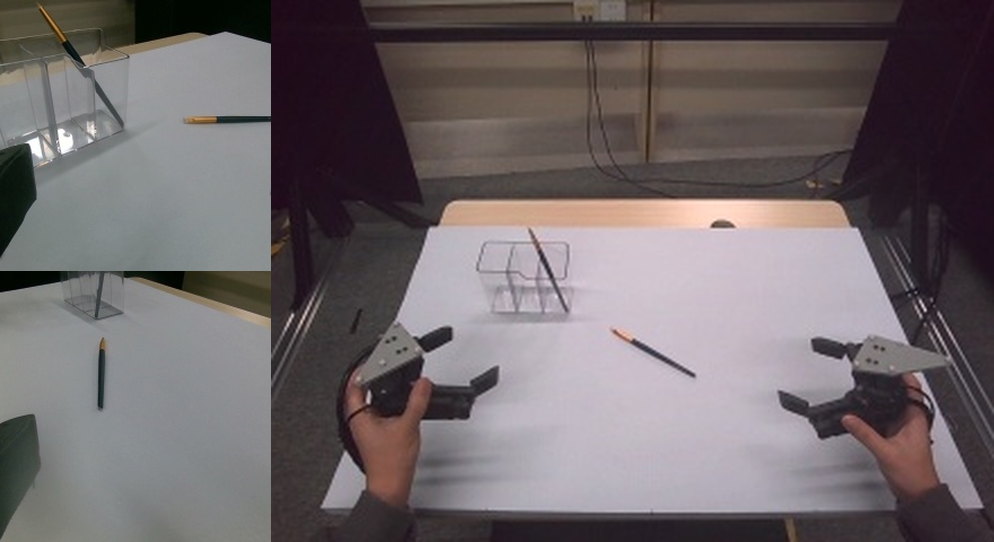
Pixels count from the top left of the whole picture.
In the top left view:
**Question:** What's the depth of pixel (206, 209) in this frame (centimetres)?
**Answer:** Roughly 20.2 centimetres.

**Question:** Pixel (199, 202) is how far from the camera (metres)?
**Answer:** That's 0.208 metres.

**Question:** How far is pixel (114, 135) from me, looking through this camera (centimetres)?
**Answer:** It's roughly 27.6 centimetres from the lens.

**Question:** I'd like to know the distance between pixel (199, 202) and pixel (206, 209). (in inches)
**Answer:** I get 0.3 inches.

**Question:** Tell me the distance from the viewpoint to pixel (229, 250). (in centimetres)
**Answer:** I'd estimate 17.5 centimetres.

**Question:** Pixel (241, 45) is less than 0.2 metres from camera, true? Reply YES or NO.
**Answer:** NO.

